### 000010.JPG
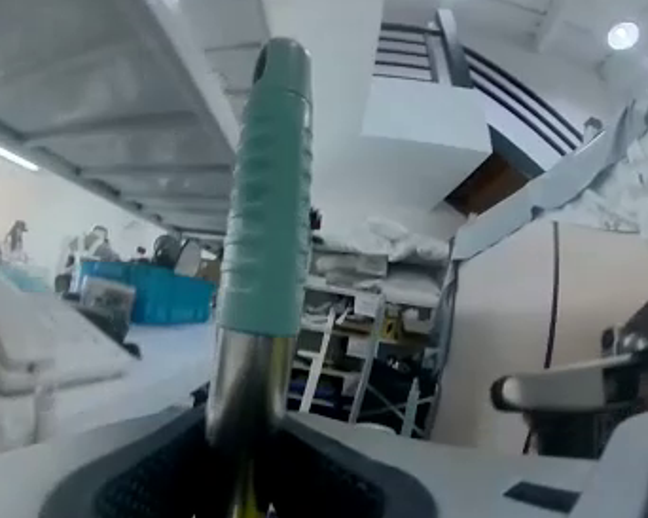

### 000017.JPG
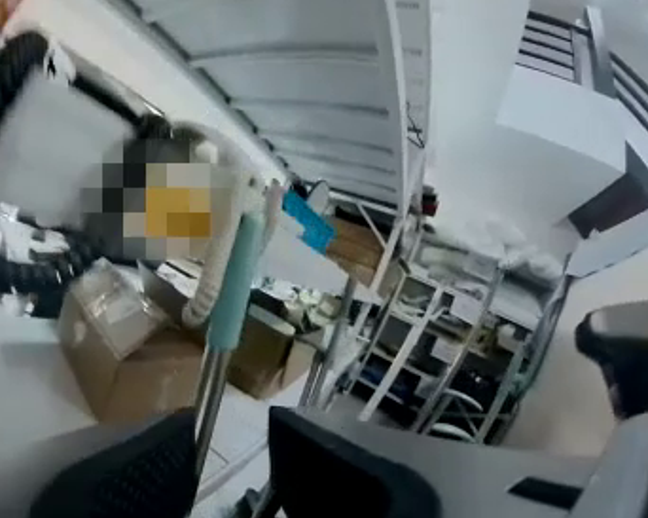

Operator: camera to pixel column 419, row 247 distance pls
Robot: 2.97 meters
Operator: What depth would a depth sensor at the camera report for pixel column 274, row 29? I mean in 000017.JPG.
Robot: 0.51 meters
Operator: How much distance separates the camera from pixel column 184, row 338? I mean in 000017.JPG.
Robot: 0.55 meters
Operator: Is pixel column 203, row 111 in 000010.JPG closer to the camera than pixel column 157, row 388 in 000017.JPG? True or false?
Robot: True
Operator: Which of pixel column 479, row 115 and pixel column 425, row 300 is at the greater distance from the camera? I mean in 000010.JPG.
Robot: Pixel column 425, row 300
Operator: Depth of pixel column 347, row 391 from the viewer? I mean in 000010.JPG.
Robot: 2.72 meters
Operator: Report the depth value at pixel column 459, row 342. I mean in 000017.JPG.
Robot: 2.64 meters
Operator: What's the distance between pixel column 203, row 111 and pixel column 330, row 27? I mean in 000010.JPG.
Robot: 1.37 meters
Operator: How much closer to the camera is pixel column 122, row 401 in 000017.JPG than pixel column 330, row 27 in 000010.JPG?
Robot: 0.92 meters
